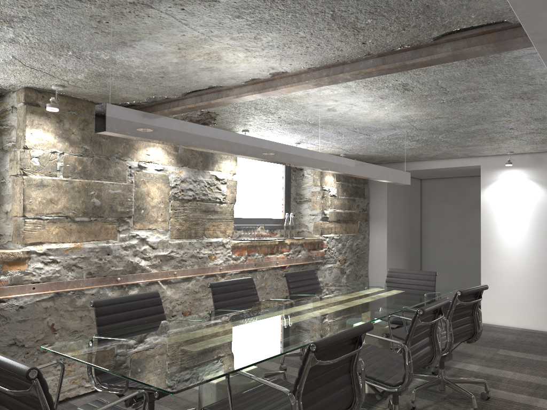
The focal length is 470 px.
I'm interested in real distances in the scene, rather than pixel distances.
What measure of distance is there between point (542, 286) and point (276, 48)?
493 cm

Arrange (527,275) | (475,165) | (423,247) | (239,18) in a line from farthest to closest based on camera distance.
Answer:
(423,247) > (475,165) > (527,275) > (239,18)

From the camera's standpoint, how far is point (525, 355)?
15.1ft

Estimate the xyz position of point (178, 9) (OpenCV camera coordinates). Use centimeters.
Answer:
(-39, -81, 195)

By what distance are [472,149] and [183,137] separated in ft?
14.3

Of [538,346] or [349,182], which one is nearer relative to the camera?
[538,346]

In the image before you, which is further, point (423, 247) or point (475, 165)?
point (423, 247)

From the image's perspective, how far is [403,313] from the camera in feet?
11.0

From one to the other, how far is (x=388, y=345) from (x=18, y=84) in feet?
10.4

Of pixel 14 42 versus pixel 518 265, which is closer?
pixel 14 42

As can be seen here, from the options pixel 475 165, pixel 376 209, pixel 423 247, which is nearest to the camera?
pixel 475 165

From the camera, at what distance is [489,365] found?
4.27 meters

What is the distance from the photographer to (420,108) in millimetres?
3605

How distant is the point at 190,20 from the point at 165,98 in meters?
1.46

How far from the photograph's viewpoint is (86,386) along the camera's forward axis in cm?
342

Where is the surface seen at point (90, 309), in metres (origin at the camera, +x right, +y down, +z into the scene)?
(-1.33, 0.76, 3.44)

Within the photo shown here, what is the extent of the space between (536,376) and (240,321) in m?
2.82

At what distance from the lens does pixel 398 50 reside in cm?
238

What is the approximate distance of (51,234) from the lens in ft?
10.6

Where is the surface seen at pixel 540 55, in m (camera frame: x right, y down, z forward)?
(1.16, -0.65, 2.05)

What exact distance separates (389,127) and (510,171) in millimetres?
2485

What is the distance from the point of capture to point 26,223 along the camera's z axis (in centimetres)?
311

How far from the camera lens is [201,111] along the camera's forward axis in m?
3.90
